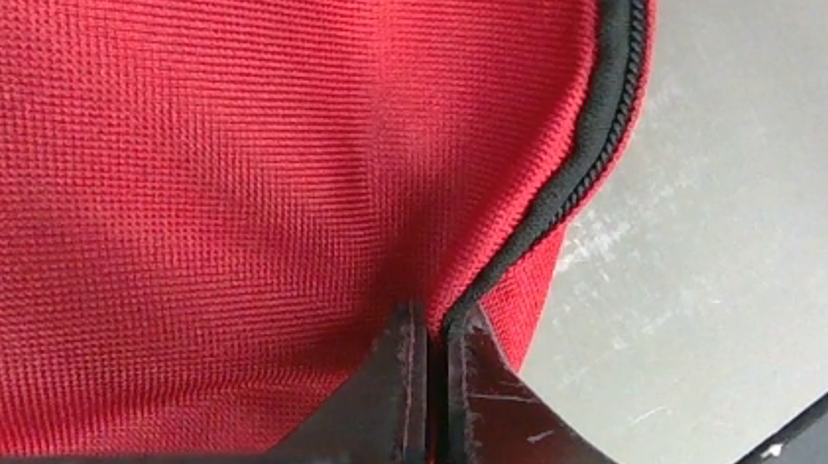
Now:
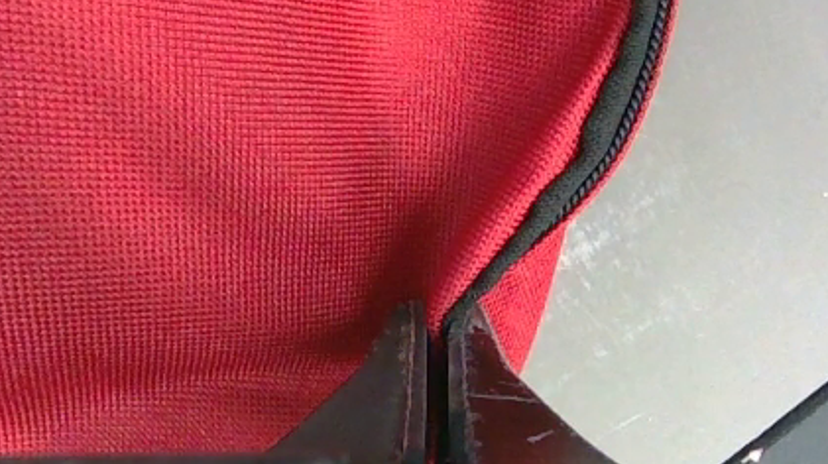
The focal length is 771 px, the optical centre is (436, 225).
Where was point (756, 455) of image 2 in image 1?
[776, 449]
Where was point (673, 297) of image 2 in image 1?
[693, 289]
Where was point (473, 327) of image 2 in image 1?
on the gripper
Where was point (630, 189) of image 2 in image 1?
[649, 179]
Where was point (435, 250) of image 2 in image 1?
moved
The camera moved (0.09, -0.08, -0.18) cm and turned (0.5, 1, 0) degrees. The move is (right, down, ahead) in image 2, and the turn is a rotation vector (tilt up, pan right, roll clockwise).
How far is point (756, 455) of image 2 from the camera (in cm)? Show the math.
Match in image 1: (776, 449)
Lens distortion: small
Corrected for the turn = (776, 449) rotated by (-0.5, -1, 0) degrees = (761, 455)
Disparity in x = 761 - 756 = 5 px, too small to triangulate
Depth by eye ≈ 19.8 cm
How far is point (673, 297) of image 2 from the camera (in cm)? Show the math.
Match in image 1: (693, 289)
Lens distortion: small
Corrected for the turn = (693, 289) rotated by (-0.5, -1, 0) degrees = (678, 295)
Disparity in x = 678 - 673 = 5 px, too small to triangulate
Depth by eye ≈ 18.9 cm
